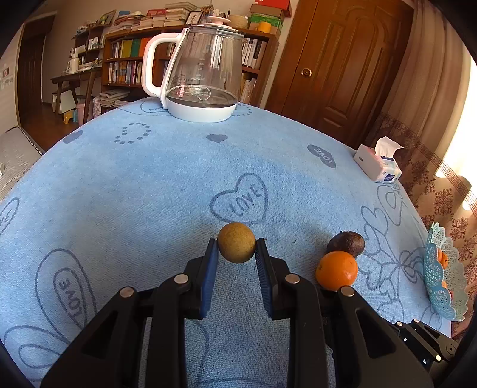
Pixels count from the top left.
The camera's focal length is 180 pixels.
the small round tan-green fruit seen at (235, 239)_width: 0.024 m
deeper object, the tissue box seen at (381, 169) vs the dark brown fruit seen at (346, 241): the tissue box
range to the small round tan-green fruit seen at (235, 239): 0.112 m
